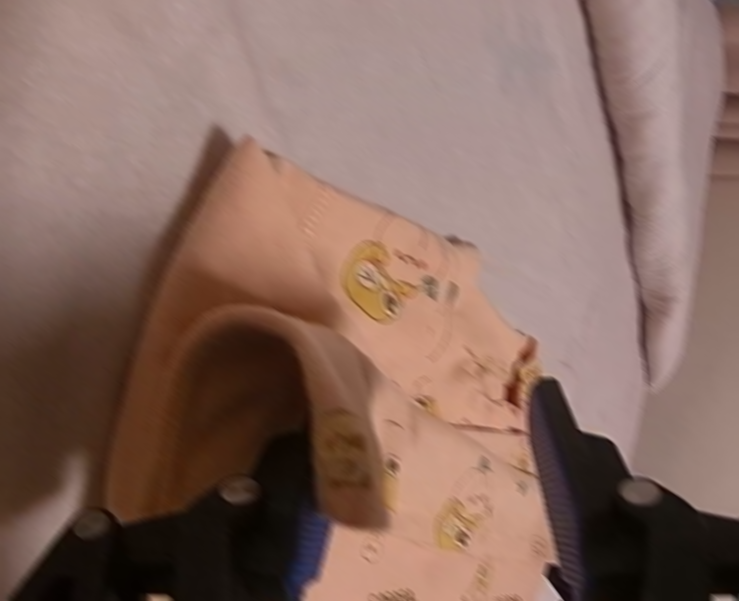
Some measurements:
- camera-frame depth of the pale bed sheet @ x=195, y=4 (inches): 4.4
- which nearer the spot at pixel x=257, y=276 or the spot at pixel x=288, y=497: spot at pixel x=288, y=497
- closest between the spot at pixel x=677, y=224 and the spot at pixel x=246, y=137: spot at pixel x=246, y=137
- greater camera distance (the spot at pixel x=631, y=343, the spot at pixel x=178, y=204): spot at pixel x=631, y=343
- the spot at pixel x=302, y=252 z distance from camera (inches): 5.6
